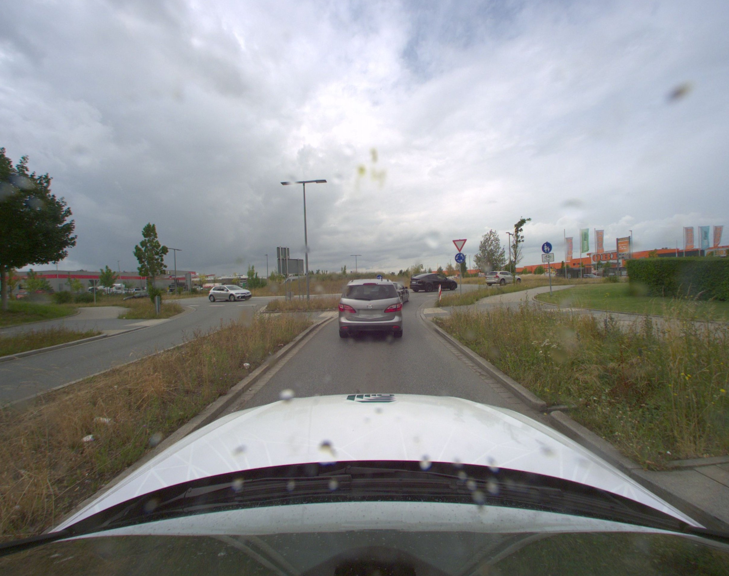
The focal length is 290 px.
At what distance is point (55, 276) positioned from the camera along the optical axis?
78141 millimetres

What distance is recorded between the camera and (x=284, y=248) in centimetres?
1718

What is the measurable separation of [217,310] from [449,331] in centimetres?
1556

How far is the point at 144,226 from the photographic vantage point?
69.9 ft

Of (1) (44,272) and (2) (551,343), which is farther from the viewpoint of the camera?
(1) (44,272)

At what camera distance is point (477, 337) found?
6525mm

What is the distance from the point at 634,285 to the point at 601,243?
51508 mm

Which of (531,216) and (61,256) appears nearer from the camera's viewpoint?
(61,256)

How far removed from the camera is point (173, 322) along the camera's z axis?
1359 cm

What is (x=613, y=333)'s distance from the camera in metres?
4.99

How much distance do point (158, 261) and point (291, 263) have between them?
12.5 m

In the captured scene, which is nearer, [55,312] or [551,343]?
[551,343]

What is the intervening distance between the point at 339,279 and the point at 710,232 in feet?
240

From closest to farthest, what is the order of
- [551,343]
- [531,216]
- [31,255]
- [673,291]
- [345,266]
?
[551,343]
[673,291]
[31,255]
[531,216]
[345,266]

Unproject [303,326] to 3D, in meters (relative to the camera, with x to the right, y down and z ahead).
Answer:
(-1.84, 1.14, 8.80)

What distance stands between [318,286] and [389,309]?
24.3 meters

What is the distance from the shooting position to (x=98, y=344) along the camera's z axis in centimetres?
921

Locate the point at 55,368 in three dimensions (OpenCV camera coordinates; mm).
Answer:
(-6533, 1678, 6223)

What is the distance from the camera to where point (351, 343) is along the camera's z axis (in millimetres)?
7319

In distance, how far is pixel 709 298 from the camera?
1010 centimetres

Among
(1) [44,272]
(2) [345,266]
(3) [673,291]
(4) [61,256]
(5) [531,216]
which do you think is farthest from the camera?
(1) [44,272]

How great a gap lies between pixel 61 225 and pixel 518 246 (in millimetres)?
31147

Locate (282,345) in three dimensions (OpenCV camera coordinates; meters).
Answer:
(-1.87, 1.30, 6.70)
